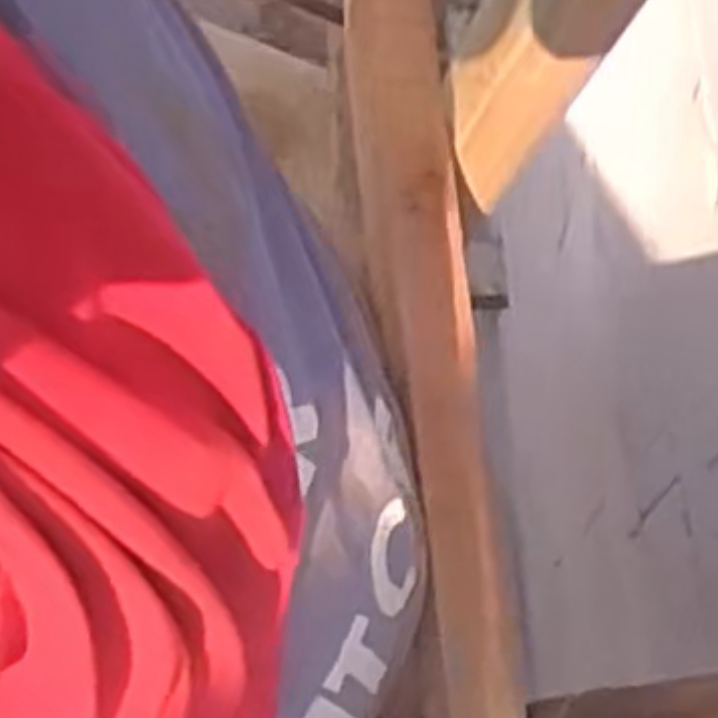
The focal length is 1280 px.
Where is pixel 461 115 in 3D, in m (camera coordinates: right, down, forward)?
(0.053, -0.125, 0.666)

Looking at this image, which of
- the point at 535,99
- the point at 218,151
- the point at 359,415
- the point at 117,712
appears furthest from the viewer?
the point at 535,99

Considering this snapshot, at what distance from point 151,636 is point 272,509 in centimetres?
6.5

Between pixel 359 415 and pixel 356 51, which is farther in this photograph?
pixel 356 51

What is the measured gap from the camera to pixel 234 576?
34.8 cm

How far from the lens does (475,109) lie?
0.648 m

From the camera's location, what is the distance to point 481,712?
58.8 centimetres

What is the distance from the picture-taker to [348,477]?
44.8 centimetres

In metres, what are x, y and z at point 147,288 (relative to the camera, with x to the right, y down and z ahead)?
(-0.044, -0.015, 0.273)

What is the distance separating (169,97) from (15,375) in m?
0.105

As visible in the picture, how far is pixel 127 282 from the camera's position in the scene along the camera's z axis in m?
0.271

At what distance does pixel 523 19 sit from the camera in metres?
0.576

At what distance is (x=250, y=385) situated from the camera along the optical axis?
12.37 inches

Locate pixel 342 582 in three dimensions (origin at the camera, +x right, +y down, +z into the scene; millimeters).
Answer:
(-6, 79, 450)

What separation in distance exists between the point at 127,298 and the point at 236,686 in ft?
0.437

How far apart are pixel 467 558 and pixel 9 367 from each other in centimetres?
40.6

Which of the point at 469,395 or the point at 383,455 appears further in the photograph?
the point at 469,395

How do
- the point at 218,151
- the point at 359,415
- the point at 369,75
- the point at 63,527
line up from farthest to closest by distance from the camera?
1. the point at 369,75
2. the point at 359,415
3. the point at 218,151
4. the point at 63,527

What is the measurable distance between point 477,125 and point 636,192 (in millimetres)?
531

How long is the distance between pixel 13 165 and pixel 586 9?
375mm

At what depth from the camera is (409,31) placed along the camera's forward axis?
0.687 meters

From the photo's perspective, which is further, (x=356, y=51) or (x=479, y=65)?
(x=356, y=51)

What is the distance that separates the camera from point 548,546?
1732 mm
